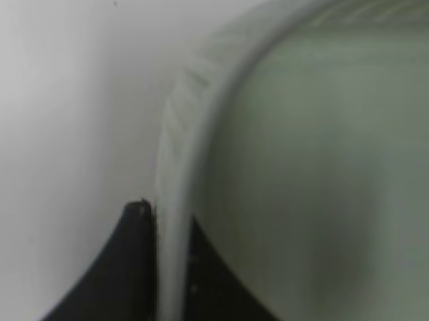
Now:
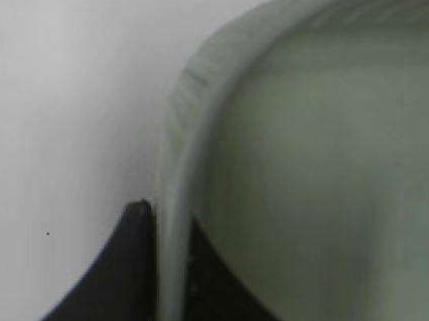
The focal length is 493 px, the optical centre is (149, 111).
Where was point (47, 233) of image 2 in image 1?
out of view
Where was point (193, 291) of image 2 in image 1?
on the gripper
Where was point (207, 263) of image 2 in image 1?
on the gripper
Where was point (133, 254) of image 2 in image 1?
on the gripper
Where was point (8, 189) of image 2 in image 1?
out of view
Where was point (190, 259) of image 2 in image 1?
on the gripper
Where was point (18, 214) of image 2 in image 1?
out of view
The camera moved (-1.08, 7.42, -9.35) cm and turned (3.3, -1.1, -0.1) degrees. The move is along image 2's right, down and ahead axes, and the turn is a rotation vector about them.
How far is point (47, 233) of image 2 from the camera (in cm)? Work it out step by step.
In image 1: out of view, so can't triangulate
Depth ≈ 29.3 cm
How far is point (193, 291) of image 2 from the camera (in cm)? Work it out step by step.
In image 1: it moves with the camera, so can't triangulate
Depth ≈ 8.1 cm
